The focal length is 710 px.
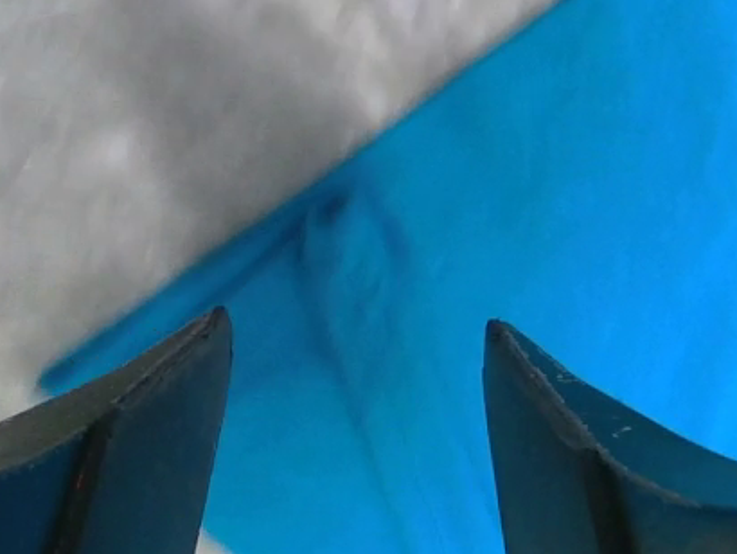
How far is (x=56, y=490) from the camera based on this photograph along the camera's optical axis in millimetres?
74

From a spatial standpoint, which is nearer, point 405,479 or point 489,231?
point 489,231

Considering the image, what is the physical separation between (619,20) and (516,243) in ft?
0.231

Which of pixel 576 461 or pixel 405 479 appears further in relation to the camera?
pixel 405 479

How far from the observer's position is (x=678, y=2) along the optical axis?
19.5 cm

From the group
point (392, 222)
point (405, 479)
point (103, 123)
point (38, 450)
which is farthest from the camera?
point (405, 479)

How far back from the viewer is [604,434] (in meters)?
0.086

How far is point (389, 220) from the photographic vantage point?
199 mm

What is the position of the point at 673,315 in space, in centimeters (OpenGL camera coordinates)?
(11.1, -1.4, -25.4)

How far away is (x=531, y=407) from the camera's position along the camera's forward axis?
10.5 cm

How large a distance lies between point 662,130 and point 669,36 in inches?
1.13

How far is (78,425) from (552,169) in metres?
0.159

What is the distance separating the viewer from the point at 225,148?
17.6 centimetres

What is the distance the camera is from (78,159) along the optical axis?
0.166 metres

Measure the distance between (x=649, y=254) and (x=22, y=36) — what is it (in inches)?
7.72

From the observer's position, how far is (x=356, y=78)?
0.178 metres

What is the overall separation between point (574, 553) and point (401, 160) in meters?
0.128

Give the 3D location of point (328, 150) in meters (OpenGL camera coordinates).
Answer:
(-0.011, 0.033, -0.184)

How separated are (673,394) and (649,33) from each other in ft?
0.478

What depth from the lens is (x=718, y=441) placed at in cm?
29.9

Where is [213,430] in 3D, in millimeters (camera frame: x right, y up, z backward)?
(-30, -29, -137)

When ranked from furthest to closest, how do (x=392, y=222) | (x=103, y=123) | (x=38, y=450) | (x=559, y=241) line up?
(x=559, y=241), (x=392, y=222), (x=103, y=123), (x=38, y=450)

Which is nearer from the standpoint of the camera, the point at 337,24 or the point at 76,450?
the point at 76,450
